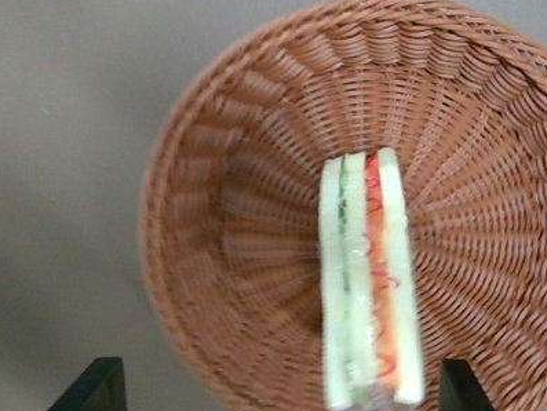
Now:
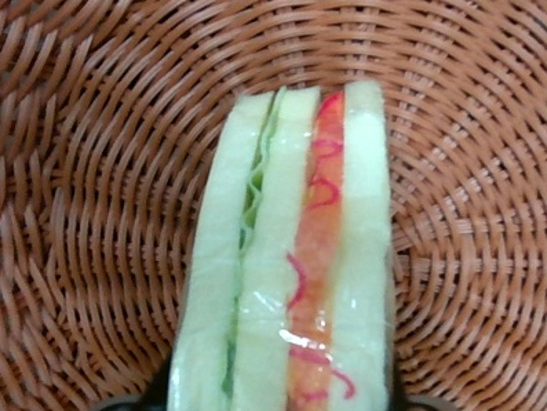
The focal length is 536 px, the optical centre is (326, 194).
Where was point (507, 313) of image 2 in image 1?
[466, 244]
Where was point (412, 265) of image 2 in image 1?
[411, 230]
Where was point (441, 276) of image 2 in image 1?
[425, 234]
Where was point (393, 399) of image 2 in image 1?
on the gripper
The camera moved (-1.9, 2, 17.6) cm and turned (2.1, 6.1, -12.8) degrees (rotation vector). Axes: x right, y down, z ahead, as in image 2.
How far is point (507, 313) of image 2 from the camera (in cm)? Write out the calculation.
Match in image 1: (466, 244)
Lens distortion: small
With the camera's turn undone = (466, 244) rotated by (-2.1, -6.1, 12.8) degrees = (391, 286)
Parallax in x = 391 - 507 = -116 px
Pixels from centre = 391 - 326 = 65 px
Depth = (focal length * move right - pixels from centre * move ahead) / parallax = (536 * (-1.9) - 65 * 17.6) / (-116) = (-1018.4 - 1144) / (-116) = -2162.4 / (-116) = 18.6 cm
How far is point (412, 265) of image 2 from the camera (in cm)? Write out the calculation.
Match in image 1: (411, 230)
Lens distortion: small
With the camera's turn undone = (411, 230) rotated by (-2.1, -6.1, 12.8) degrees = (342, 261)
Parallax in x = 342 - 412 = -70 px
Pixels from centre = 342 - 326 = 16 px
Depth = (focal length * move right - pixels from centre * move ahead) / parallax = (536 * (-1.9) - 16 * 17.6) / (-70) = (-1018.4 - 281.6) / (-70) = -1300 / (-70) = 18.6 cm
